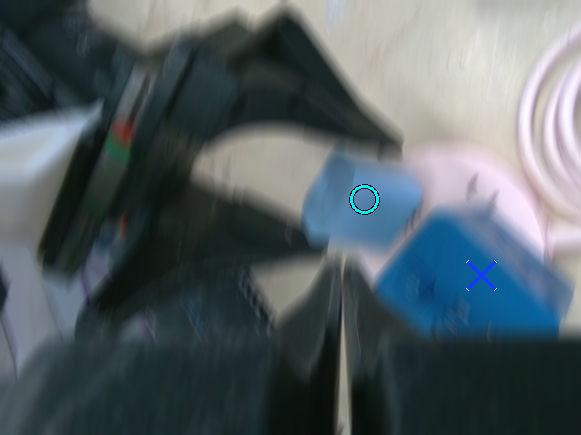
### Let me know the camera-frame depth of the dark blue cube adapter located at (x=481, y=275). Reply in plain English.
In this image, the depth of the dark blue cube adapter located at (x=481, y=275) is roughly 16.1 centimeters.

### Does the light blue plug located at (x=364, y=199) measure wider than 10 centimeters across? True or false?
false

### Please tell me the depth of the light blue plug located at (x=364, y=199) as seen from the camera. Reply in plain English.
The distance from the camera to the light blue plug located at (x=364, y=199) comes out to 20.2 centimeters.

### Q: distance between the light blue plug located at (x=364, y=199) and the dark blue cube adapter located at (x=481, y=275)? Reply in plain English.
The distance of the light blue plug located at (x=364, y=199) from the dark blue cube adapter located at (x=481, y=275) is about 6.3 centimeters.

